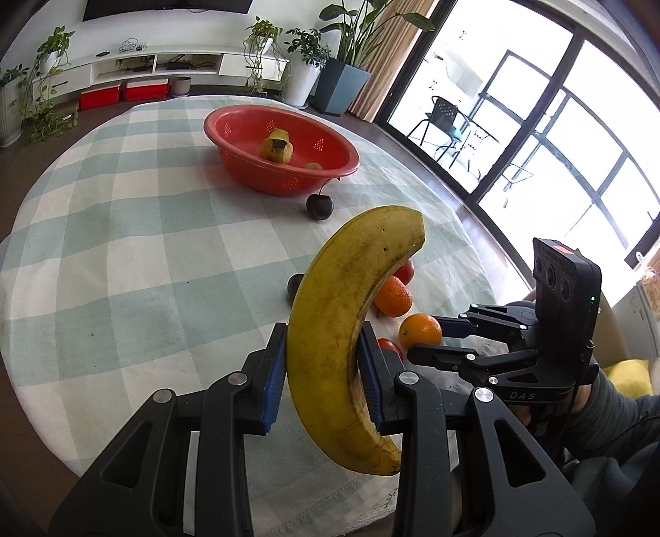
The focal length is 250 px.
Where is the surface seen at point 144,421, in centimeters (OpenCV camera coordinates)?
(-5.2, 4.6, 5.0)

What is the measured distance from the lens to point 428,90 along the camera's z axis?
2.226 meters

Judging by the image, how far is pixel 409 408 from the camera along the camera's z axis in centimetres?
6.7

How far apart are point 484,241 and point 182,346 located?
2.107 m

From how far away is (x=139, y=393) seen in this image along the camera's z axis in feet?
0.382

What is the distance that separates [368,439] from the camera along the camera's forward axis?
0.289 feet

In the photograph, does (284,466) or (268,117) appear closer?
(284,466)

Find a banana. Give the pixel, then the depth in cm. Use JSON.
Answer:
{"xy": [351, 326], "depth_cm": 10.1}

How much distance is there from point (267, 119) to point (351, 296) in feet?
1.122

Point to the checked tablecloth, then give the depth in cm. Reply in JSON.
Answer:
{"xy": [124, 256], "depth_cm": 16.5}

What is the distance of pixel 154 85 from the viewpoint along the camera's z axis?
121.2 centimetres

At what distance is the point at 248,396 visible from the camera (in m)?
0.072

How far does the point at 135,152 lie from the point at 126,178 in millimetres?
65

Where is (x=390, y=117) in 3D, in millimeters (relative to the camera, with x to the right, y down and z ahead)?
(774, -1666, 2472)

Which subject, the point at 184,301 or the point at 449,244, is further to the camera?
the point at 449,244

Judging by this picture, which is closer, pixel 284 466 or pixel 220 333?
pixel 284 466

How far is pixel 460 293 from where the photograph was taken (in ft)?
1.005

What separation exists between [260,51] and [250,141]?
173.7 centimetres

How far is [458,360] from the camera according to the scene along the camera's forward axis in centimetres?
15.8
